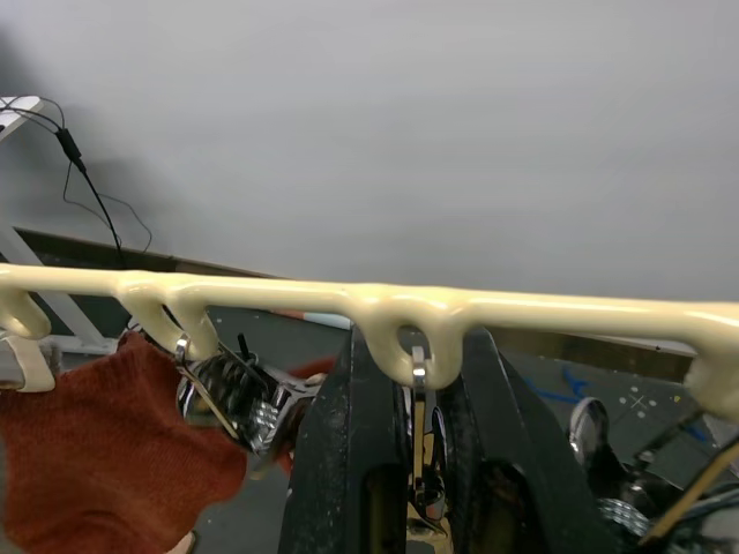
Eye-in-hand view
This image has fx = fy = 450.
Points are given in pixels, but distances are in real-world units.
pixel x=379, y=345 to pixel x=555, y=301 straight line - 3 centimetres
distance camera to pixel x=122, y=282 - 8 centimetres
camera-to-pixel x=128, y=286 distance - 8 centimetres
